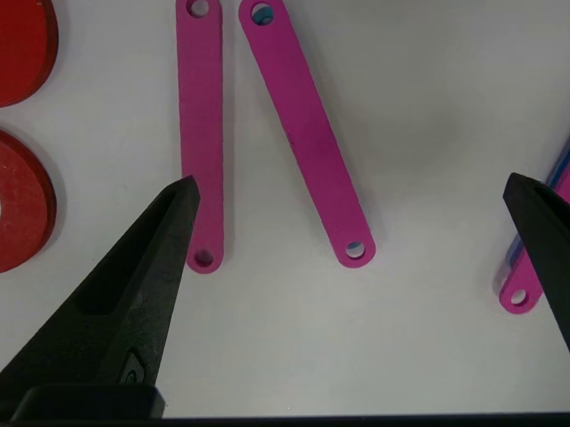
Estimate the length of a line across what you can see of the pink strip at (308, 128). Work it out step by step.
Actual span ≈ 2.0 cm
Opposite edges: (287, 137), (328, 120)
Span in pixels = sqrt((328 - 287)^2 + (137 - 120)^2) = 44 px
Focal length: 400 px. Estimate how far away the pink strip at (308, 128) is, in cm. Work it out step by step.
Distance = focal length * actual span / span in pixels = 400 * 2.0 / 44 = 18.2 cm
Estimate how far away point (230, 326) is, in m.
0.209
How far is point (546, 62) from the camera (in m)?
0.184
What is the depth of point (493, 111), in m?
0.188
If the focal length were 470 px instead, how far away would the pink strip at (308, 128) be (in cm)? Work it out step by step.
Distance = focal length * actual span / span in pixels = 470 * 2.0 / 44 = 21.4 cm
